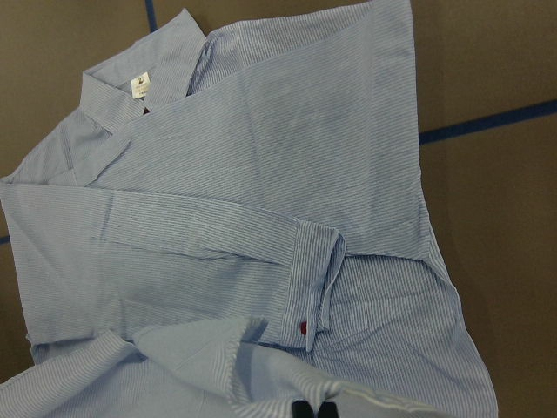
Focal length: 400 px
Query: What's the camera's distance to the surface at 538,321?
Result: The depth is 30 cm.
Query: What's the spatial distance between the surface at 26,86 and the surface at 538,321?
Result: roughly 63 cm
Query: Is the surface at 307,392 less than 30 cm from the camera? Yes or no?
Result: yes
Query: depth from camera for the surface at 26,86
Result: Somewhere near 54 cm.
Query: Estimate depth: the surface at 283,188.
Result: Close to 38 cm.
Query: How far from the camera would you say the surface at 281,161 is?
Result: Around 38 cm.
